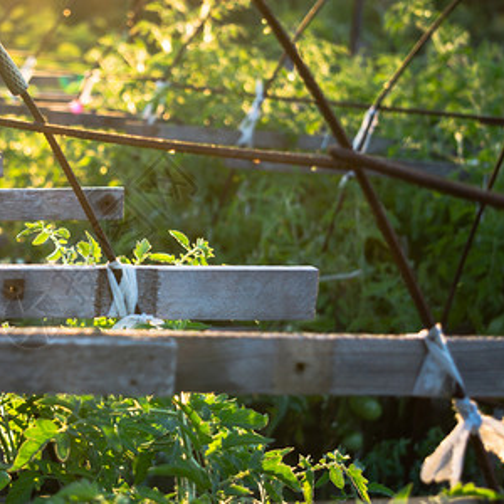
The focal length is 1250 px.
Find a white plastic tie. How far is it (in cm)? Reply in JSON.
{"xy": [435, 367], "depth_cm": 114.9}
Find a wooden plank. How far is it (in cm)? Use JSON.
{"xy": [71, 289], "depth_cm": 133.8}
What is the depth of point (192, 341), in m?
1.13
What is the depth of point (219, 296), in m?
1.35
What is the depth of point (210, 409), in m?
1.47
